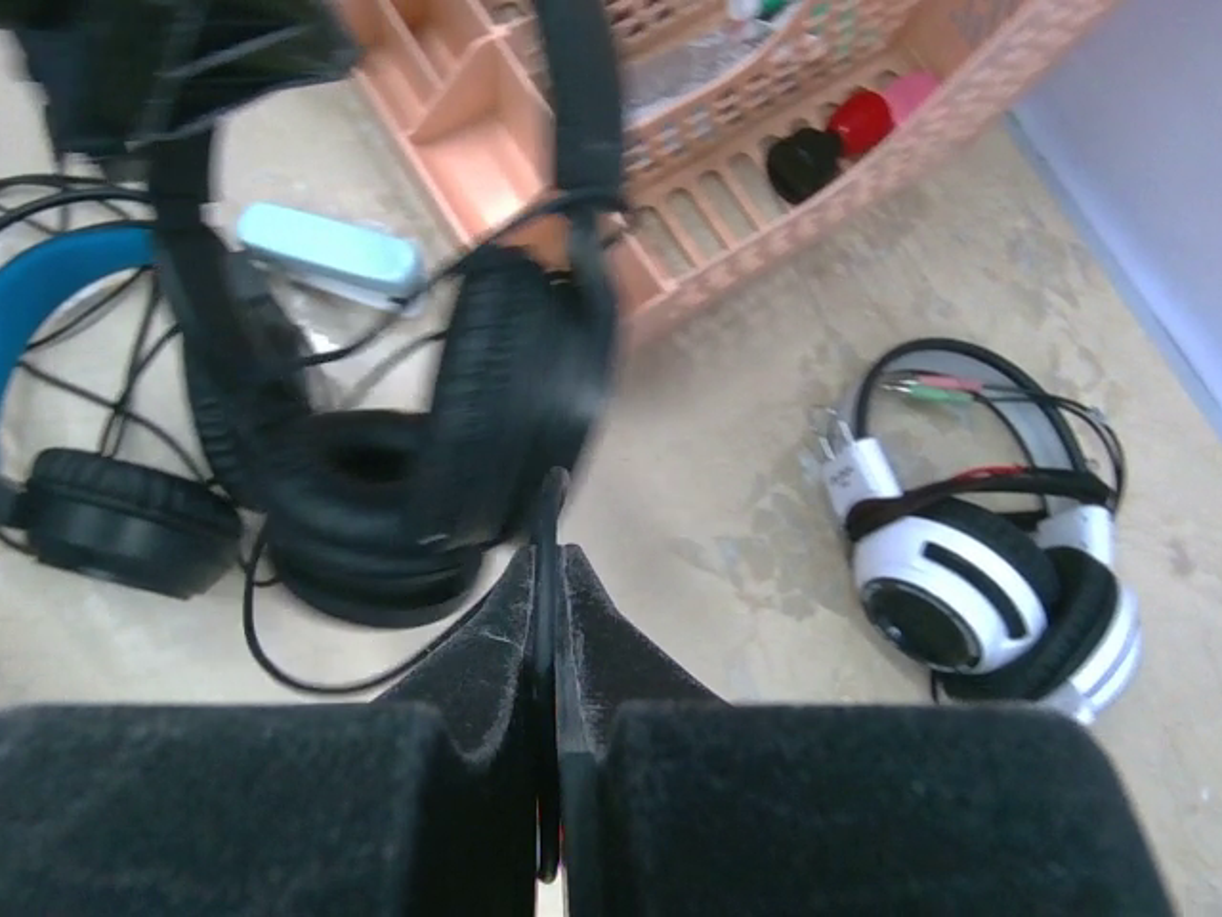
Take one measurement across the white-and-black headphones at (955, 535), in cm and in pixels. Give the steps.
Real span: about 14.3 cm
Endpoints: (851, 546), (1111, 519)
Apparent span = sqrt((1111 - 851)^2 + (546 - 519)^2) = 261 px
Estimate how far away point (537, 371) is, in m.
0.165
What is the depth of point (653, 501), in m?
0.480
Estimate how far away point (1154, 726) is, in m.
0.483
